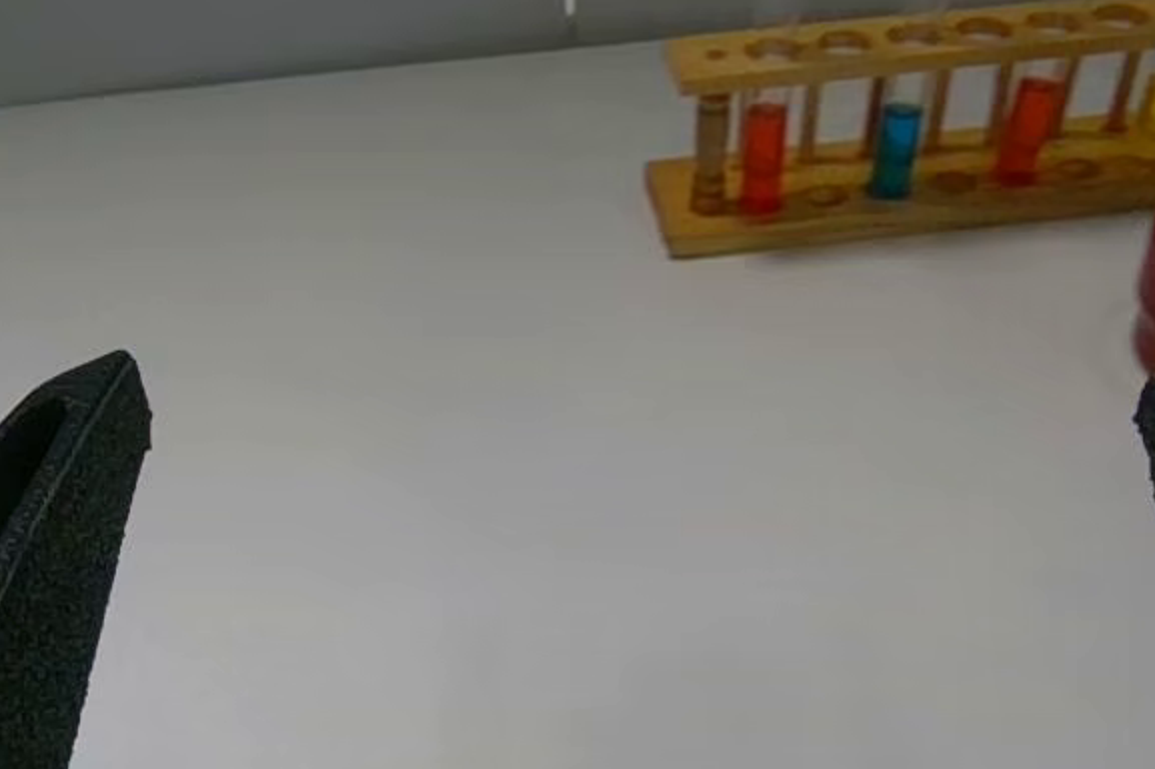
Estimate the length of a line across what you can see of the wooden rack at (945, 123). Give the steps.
True size ≈ 8.9 cm
Edges: (934, 16), (957, 227)
Size in the image = √((957 − 934)² + (227 − 16)²) = 212 px
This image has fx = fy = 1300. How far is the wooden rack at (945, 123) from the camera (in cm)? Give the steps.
Distance from the camera = focal length × true size / size in the image = 1300 × 8.9 / 212 = 54.6 cm
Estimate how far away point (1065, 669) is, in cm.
38.8
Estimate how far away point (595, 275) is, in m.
0.543
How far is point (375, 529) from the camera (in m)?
0.446
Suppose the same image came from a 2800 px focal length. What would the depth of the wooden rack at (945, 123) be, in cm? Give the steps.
Distance from the camera = focal length × true size / size in the image = 2800 × 8.9 / 212 = 117.5 cm
